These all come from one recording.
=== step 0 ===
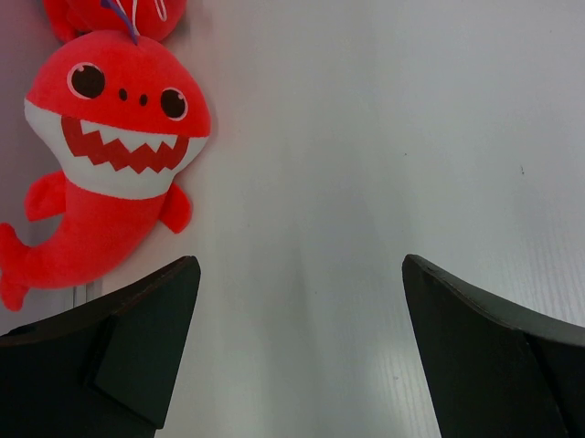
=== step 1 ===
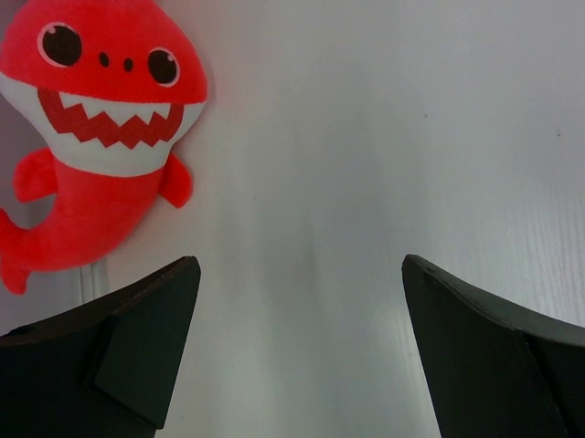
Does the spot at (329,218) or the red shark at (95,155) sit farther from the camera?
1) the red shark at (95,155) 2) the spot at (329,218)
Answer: 2
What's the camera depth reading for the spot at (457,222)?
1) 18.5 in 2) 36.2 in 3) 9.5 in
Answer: 3
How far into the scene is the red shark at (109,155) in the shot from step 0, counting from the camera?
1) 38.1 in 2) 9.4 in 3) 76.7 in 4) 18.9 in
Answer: 2
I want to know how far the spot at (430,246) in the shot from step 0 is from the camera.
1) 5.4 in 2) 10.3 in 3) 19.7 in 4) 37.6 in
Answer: 2
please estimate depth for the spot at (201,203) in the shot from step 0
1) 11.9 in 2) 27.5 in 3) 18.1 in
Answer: 1
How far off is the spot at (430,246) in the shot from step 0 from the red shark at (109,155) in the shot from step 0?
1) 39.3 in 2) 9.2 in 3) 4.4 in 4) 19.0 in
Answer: 2
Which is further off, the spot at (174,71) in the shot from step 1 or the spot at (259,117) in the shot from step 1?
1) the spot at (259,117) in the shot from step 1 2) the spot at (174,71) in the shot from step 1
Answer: 1
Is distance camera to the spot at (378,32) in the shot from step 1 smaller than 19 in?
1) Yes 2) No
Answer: 1
